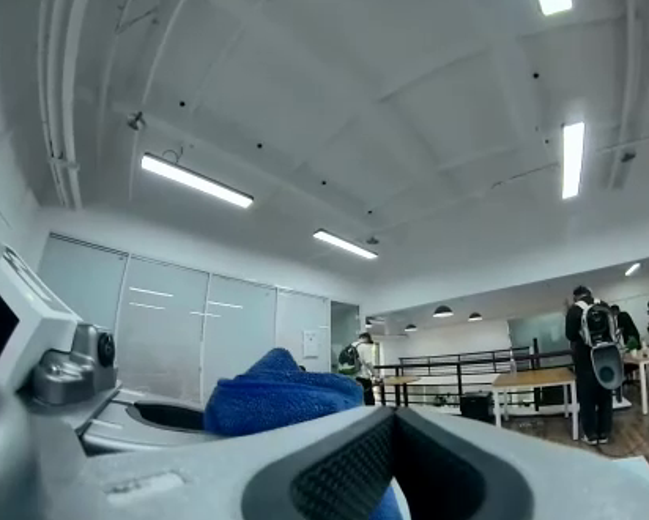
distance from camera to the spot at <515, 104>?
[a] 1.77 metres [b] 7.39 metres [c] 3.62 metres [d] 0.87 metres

[a]

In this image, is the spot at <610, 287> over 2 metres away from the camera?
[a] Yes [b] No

[a]

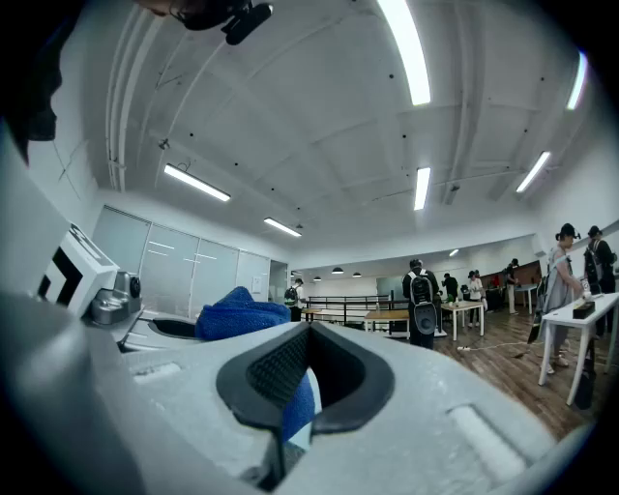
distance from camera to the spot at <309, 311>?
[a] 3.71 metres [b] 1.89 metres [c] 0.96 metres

[a]

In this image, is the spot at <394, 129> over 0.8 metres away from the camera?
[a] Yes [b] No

[a]

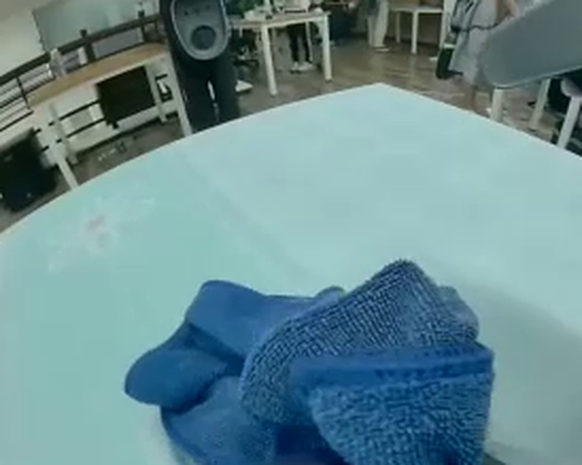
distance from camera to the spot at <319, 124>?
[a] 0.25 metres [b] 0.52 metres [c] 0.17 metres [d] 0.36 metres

[b]

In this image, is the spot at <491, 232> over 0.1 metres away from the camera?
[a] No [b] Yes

[b]

